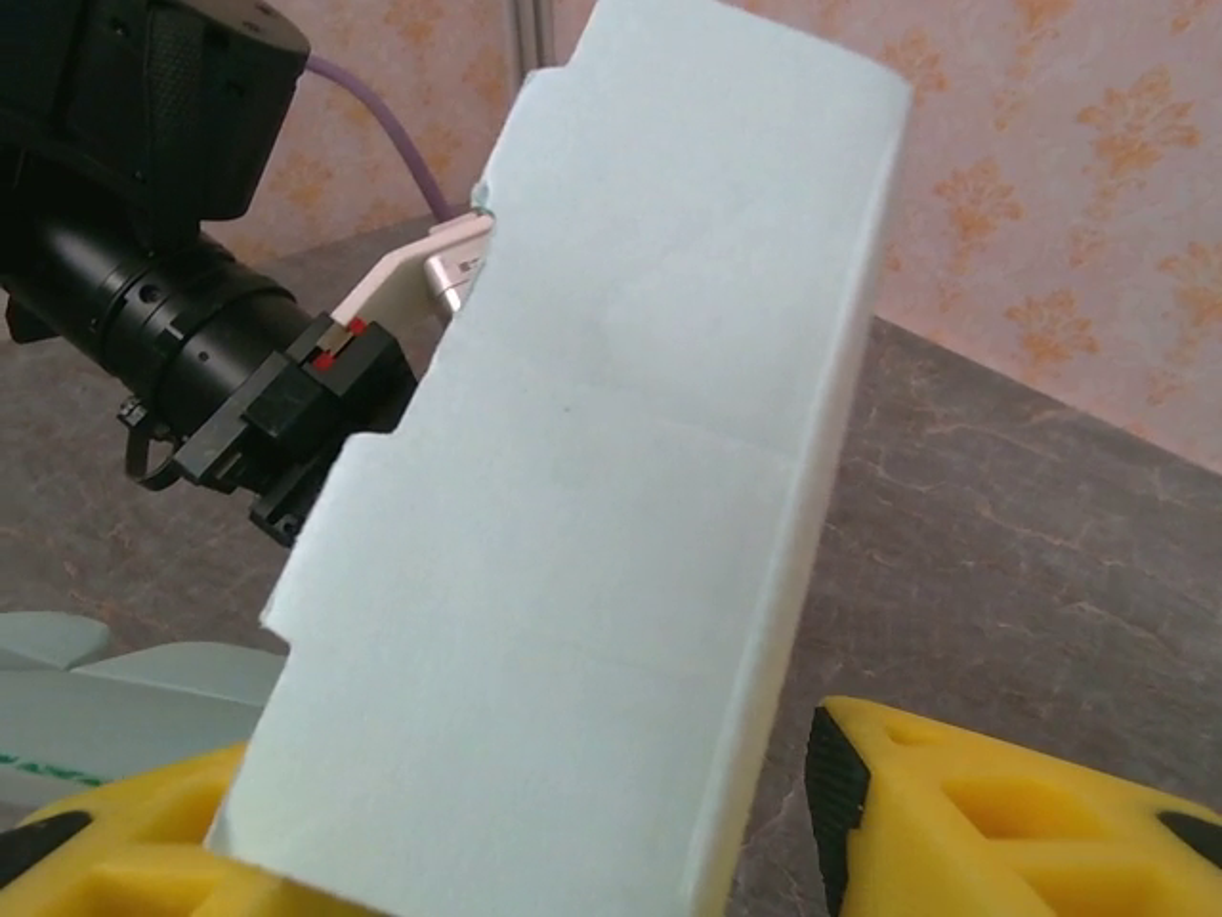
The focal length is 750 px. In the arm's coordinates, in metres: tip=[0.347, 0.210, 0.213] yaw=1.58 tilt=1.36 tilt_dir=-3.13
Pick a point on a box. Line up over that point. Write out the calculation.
Box: pixel (592, 533)
Spot straight below the gripper: (621, 733)
Error right in the picture ≈ -0.002 m
Error up in the picture ≈ -0.008 m (as if seen from straight overhead; perspective puts the point's pixel above the landing spot)
Picture right, in the arm's axes = (cos(yaw), sin(yaw)) = (cos(1.58), sin(1.58)) = (-0.009, 1.000)
Picture up, in the arm's axes = (-sin(yaw), cos(yaw)) = (-1.000, -0.009)
Move = error right × picture right + error up × picture up = -0.002 × (-0.009, 1.000) + (-0.008) × (-1.000, -0.009) = (0.008, -0.002) m
New position = tip + move = (0.347, 0.210) + (0.008, -0.002) = (0.355, 0.208) m
Distance to move = √(0.008² + (-0.002)²) = 0.008 m
Lined up to begin with (within 0.02 m)? 0.008 < 0.02, so yes
